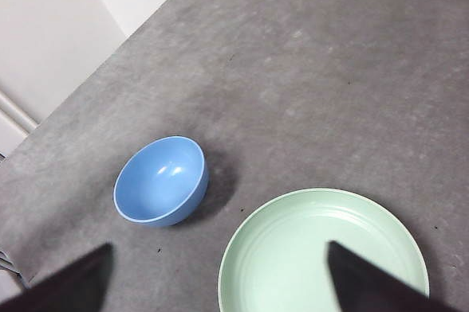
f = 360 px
How distant is the green plate @ (318, 274) from the gripper fingertips (inches)? Digits only. 11.2
gap between jaw tips and the blue bowl @ (160, 180) (inches)? Digits only. 16.3
